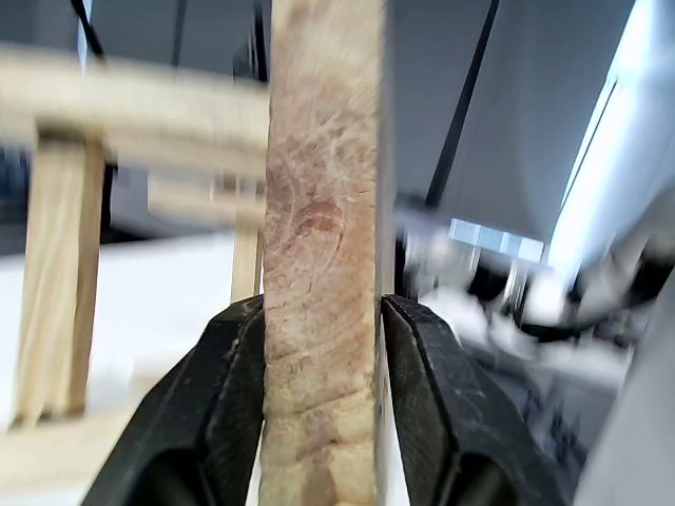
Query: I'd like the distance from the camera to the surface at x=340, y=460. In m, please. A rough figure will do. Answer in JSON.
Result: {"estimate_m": 0.08}
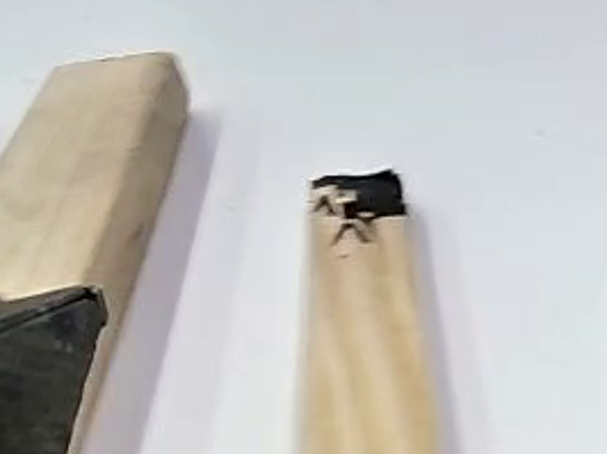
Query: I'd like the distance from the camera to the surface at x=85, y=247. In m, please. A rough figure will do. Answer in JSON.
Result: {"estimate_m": 0.15}
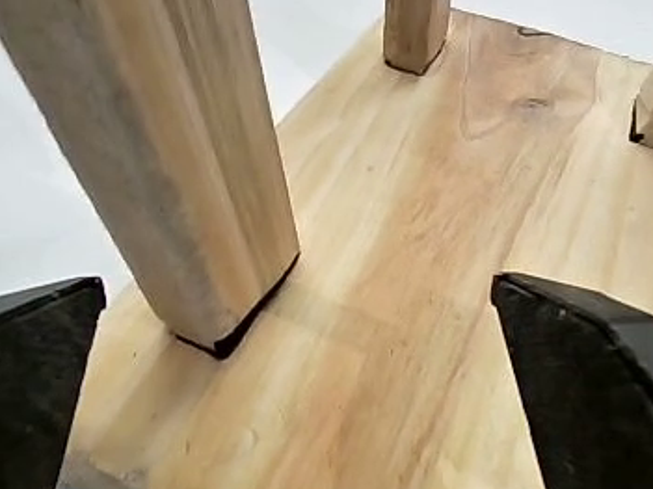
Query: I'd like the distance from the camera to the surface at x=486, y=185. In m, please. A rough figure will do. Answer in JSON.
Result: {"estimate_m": 0.19}
